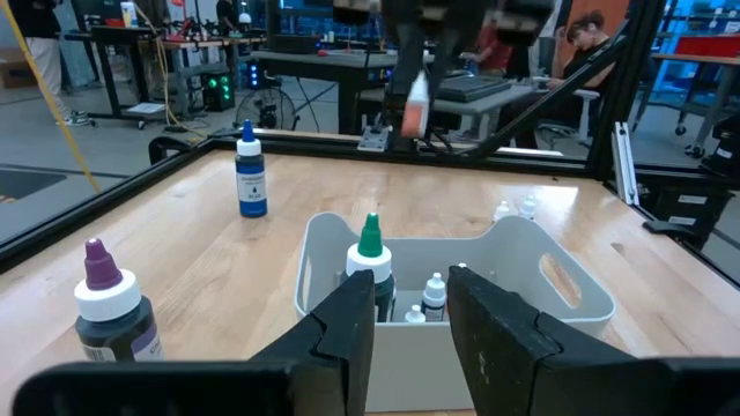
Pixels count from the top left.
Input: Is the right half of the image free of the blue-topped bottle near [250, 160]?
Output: yes
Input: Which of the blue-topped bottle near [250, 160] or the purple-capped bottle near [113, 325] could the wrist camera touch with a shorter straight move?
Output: the purple-capped bottle
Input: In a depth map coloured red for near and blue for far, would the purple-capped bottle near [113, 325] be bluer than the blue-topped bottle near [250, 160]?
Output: no
